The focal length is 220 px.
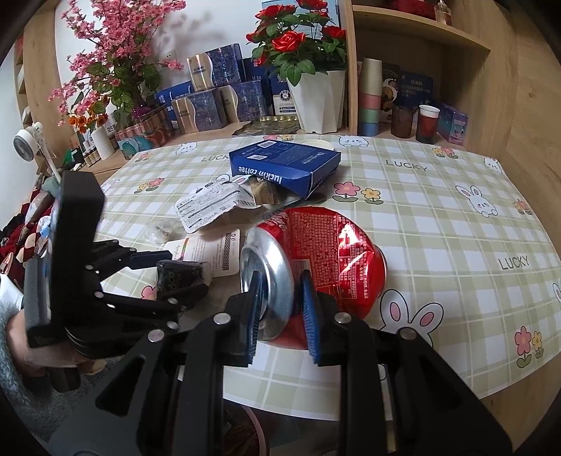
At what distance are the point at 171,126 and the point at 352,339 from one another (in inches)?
40.78

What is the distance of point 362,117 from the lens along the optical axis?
0.522m

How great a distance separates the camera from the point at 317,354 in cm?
6.5

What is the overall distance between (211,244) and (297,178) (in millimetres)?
136

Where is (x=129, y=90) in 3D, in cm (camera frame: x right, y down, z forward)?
(-75.1, -66.8, 71.7)

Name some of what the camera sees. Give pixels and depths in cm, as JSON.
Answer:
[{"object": "checked tablecloth", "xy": [456, 225], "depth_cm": 24.3}, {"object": "crushed red cola can", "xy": [316, 260], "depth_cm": 13.4}]

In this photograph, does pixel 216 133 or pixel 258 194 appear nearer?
pixel 258 194

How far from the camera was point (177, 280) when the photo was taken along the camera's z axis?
19.0cm

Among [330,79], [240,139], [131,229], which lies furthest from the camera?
[240,139]

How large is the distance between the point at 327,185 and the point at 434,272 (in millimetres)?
210

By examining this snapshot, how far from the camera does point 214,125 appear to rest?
0.759 meters

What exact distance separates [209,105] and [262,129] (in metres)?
0.251

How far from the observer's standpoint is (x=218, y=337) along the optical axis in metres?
0.068

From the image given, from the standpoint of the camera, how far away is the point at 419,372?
0.045 meters

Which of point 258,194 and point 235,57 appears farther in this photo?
point 235,57

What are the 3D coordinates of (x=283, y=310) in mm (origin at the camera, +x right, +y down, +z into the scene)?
(1, 44, 106)

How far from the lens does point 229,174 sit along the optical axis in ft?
1.332

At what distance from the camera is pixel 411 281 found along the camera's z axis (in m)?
0.197
